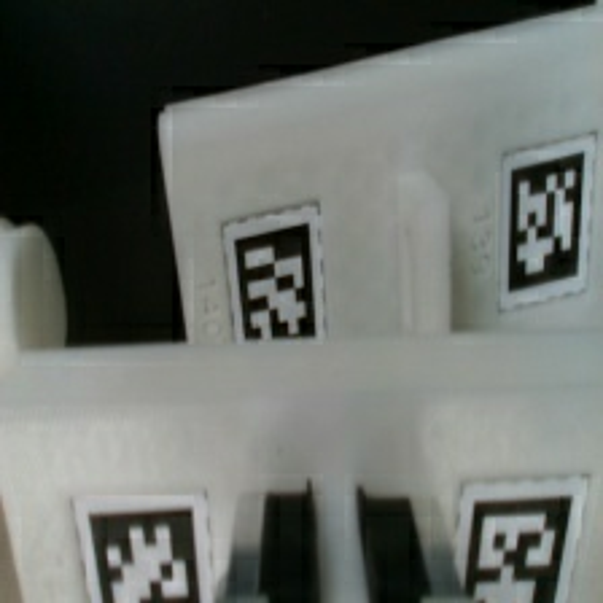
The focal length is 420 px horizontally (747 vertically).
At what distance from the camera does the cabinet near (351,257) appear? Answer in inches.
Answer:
about 4.5 in
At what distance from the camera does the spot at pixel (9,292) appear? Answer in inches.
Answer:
about 3.4 in
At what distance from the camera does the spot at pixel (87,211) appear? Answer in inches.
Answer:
about 4.7 in
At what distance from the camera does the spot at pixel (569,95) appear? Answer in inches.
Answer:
about 4.4 in
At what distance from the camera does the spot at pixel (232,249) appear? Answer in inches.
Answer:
about 4.4 in
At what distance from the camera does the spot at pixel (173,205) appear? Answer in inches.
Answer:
about 4.3 in
